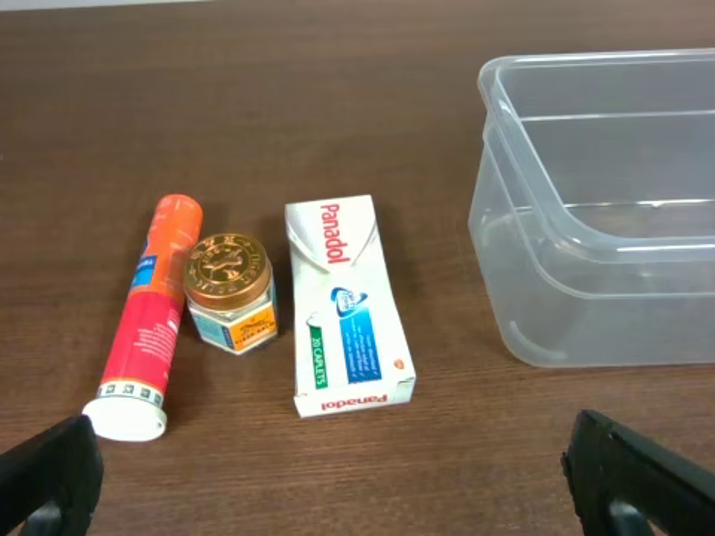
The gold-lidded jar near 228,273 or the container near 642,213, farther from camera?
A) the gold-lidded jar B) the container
B
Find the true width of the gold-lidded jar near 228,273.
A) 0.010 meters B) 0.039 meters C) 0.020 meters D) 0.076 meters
B
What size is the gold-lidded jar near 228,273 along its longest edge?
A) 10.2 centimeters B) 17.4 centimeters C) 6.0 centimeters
C
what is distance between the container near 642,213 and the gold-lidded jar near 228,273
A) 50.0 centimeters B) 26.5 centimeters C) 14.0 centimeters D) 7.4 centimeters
B
